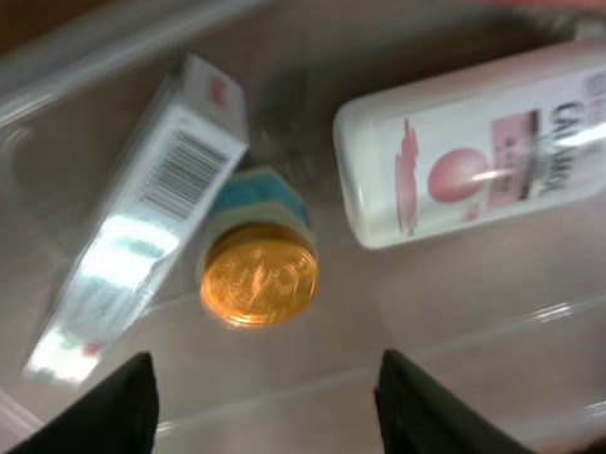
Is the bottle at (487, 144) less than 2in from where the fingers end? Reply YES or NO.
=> NO
